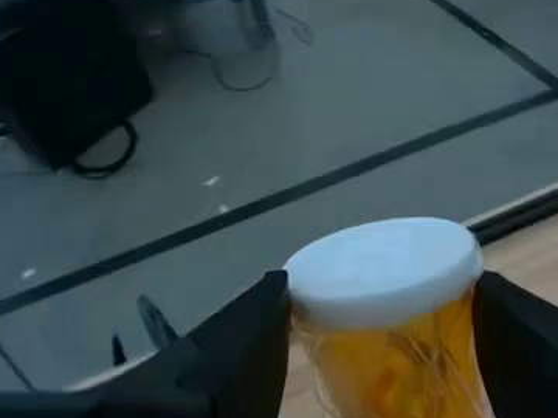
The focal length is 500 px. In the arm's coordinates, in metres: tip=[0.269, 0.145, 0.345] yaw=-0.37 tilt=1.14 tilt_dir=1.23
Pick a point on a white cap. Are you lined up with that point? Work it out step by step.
White cap: at (385, 270)
Where the gripper would land if lowered vertically: (384, 299)
Error right in the image ≈ 0.000 m
Error up in the image ≈ 0.000 m
Image right, in the arm's axes = (cos(yaw), sin(yaw)) = (cos(-0.37), sin(-0.37)) = (0.932, -0.362)
Image up, in the arm's axes = (-sin(yaw), cos(yaw)) = (0.362, 0.932)
Move = error right × image right + error up × image up = 0.000 × (0.932, -0.362) + 0.000 × (0.362, 0.932) = (0.000, 0.000) m
Goal = tip + move = (0.269, 0.145) + (0.000, 0.000) = (0.269, 0.145) m
Length of the move = √(0.000² + 0.000²) = 0.000 m
Lined up (within 0.02 m)? 0.000 < 0.02, so yes
